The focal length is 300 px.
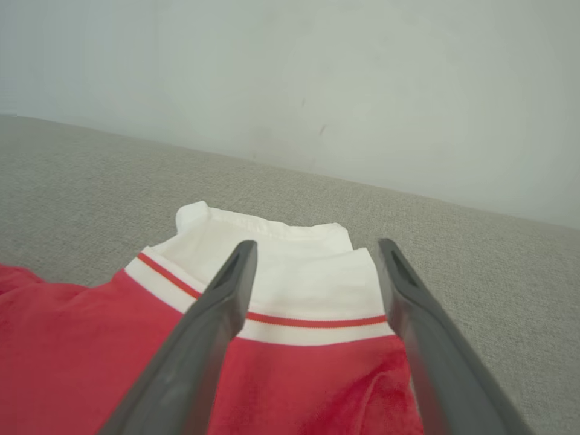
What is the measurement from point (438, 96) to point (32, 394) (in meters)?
0.471

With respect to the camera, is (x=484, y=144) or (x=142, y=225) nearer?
(x=142, y=225)

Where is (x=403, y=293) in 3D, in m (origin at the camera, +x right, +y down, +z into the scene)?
(0.033, 0.022, 0.081)

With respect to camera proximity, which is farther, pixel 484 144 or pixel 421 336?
pixel 484 144

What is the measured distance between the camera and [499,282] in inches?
7.43

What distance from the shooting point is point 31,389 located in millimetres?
131

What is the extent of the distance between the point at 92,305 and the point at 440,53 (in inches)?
17.23

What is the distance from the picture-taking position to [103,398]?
128 mm

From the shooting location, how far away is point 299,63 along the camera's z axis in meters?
0.440

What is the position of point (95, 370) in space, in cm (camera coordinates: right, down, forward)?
(-8.8, 6.9, 13.7)

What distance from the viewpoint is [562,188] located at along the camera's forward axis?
1.236 feet

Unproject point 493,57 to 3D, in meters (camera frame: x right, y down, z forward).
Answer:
(0.249, -0.199, 0.345)

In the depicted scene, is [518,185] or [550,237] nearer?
[550,237]

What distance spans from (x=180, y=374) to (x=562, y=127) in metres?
0.495

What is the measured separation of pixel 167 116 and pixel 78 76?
17.8 centimetres

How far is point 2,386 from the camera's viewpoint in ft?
0.431

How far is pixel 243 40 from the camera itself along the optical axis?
45.4 centimetres

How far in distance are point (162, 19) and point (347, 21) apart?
0.921ft

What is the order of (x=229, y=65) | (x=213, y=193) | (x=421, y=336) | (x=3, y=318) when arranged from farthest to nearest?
1. (x=229, y=65)
2. (x=213, y=193)
3. (x=3, y=318)
4. (x=421, y=336)

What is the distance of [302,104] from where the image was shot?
0.467 metres

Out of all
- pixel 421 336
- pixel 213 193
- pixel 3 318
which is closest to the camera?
pixel 421 336

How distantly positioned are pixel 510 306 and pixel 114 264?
0.255m

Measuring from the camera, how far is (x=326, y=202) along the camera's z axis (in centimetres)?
26.9
